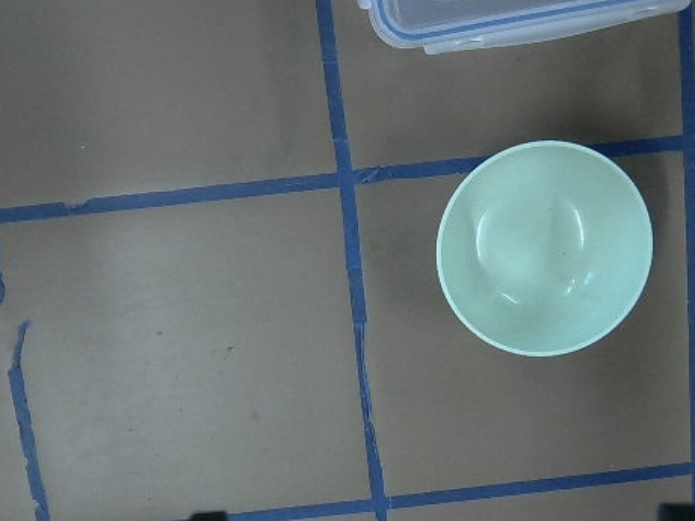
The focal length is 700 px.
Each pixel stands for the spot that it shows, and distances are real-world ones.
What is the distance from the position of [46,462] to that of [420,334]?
0.287m

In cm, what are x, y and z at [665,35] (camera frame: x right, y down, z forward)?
(21.3, -15.1, 46.2)

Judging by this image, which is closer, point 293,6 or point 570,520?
point 293,6

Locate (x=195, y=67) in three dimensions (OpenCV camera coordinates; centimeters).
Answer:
(-10.0, -12.8, 47.4)

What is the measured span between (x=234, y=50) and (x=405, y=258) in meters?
0.180

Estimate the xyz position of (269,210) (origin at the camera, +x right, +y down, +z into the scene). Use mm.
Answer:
(-53, -34, 487)

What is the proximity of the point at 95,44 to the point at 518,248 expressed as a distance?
1.030ft

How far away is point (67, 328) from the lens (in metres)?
0.504

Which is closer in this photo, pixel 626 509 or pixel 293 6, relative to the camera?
pixel 293 6

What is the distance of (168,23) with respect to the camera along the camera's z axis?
470mm

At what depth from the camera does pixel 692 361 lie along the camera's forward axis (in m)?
0.497

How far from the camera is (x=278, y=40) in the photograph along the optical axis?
0.470 meters

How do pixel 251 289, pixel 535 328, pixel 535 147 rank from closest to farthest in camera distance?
pixel 535 147 → pixel 535 328 → pixel 251 289

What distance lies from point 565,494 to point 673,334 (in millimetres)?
143

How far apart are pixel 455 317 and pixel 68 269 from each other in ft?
0.890

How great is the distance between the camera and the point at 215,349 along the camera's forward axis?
504mm

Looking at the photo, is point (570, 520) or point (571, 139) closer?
point (571, 139)

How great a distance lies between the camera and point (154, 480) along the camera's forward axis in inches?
20.47

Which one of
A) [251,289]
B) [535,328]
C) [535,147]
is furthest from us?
[251,289]

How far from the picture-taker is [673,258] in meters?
0.486

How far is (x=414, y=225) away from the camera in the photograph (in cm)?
48.7

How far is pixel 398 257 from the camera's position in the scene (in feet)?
1.610

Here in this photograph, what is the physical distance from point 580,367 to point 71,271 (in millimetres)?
366
